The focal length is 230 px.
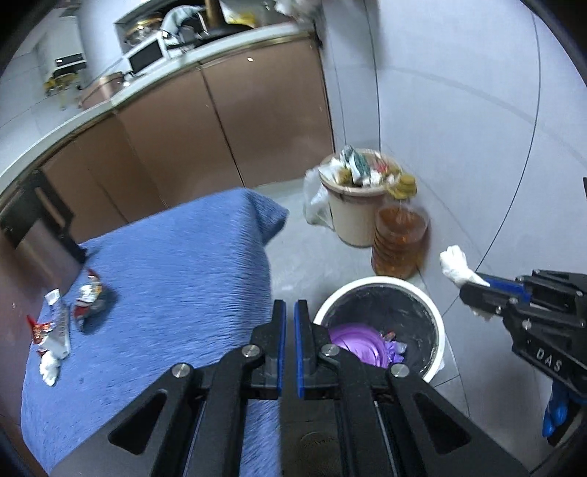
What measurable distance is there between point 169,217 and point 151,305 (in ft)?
0.593

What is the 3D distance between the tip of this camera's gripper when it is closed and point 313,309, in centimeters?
58.8

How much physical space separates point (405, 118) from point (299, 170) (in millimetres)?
583

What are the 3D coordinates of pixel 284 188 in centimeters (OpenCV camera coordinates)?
(-2.6, -28.4, 108.5)

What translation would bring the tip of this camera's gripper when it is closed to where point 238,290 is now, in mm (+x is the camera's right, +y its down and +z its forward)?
(-54, 11, 98)

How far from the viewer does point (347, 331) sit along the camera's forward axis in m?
0.448

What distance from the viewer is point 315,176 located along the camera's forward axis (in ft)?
2.539

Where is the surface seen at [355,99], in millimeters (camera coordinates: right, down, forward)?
(223, -502, 630)

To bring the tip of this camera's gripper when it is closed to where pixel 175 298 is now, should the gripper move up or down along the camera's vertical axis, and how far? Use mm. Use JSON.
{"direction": "down", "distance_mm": 24}

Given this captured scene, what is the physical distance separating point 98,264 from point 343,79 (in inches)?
33.12

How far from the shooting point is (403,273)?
0.652 meters

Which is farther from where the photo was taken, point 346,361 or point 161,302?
point 161,302

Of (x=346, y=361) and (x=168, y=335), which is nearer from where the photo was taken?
(x=346, y=361)

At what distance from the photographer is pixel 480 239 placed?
34.5 cm

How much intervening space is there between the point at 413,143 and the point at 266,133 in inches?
23.54

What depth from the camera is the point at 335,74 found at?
57.7cm

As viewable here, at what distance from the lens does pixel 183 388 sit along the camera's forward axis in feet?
0.176

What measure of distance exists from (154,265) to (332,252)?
0.648 m

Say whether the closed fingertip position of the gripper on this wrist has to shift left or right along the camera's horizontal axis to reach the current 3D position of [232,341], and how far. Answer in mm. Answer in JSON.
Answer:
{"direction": "left", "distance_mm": 53}

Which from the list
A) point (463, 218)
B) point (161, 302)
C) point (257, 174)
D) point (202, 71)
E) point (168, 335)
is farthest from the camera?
point (257, 174)

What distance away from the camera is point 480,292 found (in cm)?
11.6

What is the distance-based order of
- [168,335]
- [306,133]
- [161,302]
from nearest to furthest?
[168,335] < [161,302] < [306,133]

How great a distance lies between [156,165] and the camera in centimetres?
88.8

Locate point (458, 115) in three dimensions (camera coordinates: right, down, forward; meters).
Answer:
(0.337, -0.264, 0.299)

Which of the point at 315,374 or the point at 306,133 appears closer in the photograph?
the point at 315,374

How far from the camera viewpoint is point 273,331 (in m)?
0.093

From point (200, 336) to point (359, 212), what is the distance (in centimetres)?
58.4
